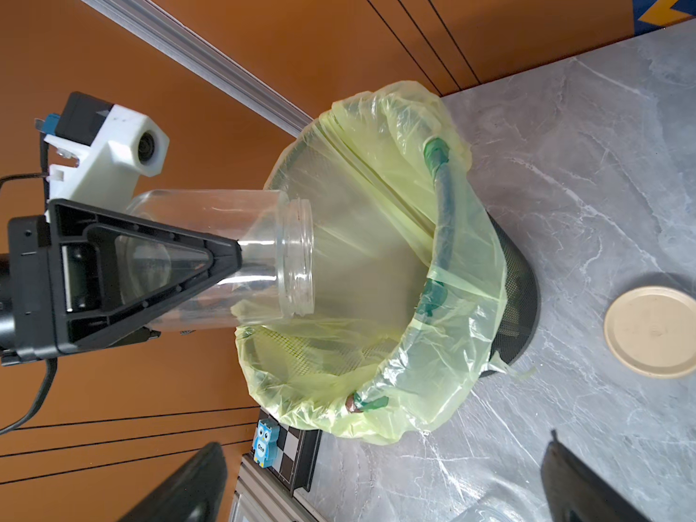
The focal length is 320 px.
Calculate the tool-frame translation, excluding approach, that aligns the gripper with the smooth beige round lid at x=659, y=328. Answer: right: 25.9 centimetres, down: 8.6 centimetres
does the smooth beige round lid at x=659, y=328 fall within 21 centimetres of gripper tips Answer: no
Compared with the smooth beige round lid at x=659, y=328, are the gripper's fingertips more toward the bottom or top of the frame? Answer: bottom
